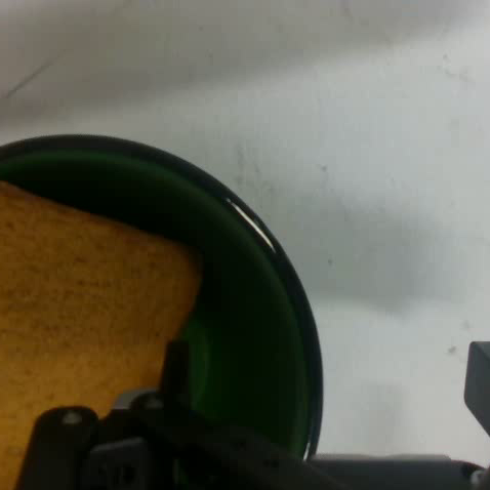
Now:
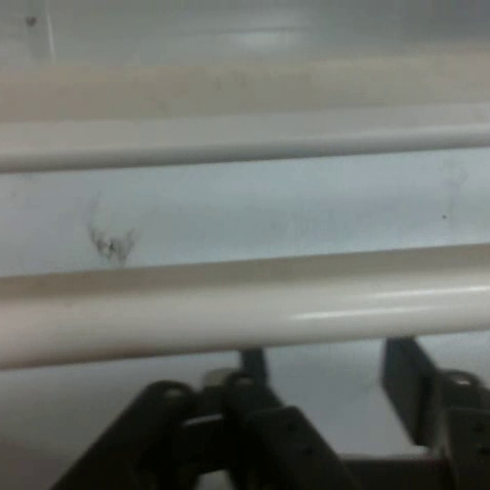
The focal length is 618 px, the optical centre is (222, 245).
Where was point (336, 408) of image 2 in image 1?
[95, 49]
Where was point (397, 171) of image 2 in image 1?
out of view
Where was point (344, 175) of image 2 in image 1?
out of view
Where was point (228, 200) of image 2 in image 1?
out of view
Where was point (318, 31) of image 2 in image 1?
out of view
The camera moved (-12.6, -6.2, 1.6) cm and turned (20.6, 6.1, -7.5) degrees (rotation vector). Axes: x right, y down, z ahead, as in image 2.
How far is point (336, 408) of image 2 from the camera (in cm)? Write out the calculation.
In image 1: (95, 49)
Lens distortion: small
Without the rotation = (95, 49) rotated by (-20.6, -6.1, 7.5) degrees = (44, 256)
Disparity in x = 44 - 336 = -292 px
Pixels from centre = 44 - 222 = -178 px
Depth = (focal length × move right - pixels from centre × move ahead) / disparity = (618 × (-12.6) - (-178) × 1.6) / (-292) = (-7786.8 - (-284.8)) / (-292) = -7502 / (-292) = 25.7 cm
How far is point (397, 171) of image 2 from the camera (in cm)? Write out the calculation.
In image 1: out of view, so can't triangulate
Estimated depth ≈ 30.2 cm
